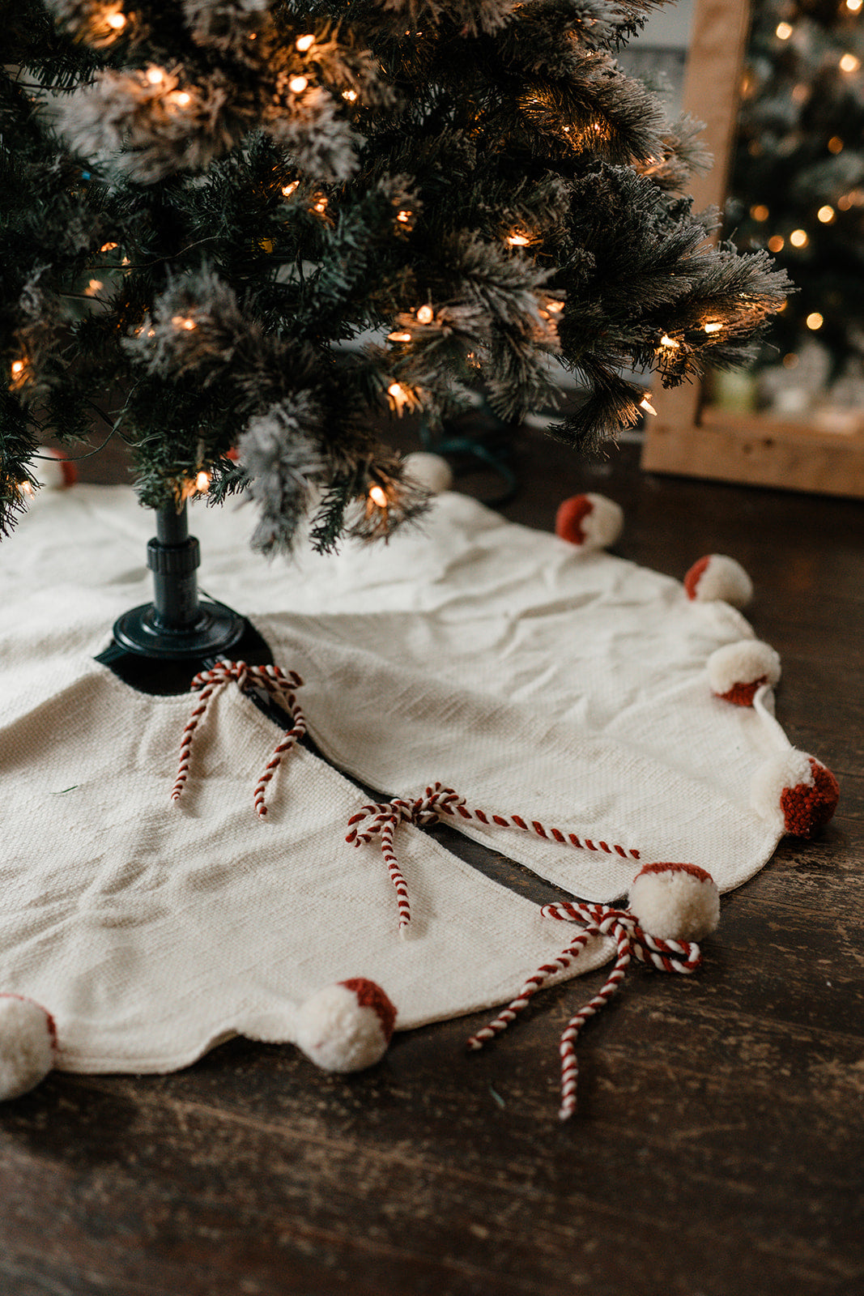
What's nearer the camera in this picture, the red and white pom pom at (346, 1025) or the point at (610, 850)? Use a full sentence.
When the red and white pom pom at (346, 1025) and the point at (610, 850) are compared by distance to the camera, the closer is the red and white pom pom at (346, 1025).
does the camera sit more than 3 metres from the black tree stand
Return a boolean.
False
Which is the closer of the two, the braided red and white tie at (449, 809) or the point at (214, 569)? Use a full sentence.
From the camera's viewpoint, the closer of the braided red and white tie at (449, 809) and the point at (214, 569) is the braided red and white tie at (449, 809).
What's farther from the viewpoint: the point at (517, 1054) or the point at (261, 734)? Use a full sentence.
Between the point at (261, 734) and the point at (517, 1054), the one that lies farther from the camera is the point at (261, 734).
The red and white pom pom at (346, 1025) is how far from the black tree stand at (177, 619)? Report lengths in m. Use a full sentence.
Between the black tree stand at (177, 619) and the red and white pom pom at (346, 1025), the distance is 0.5 metres.
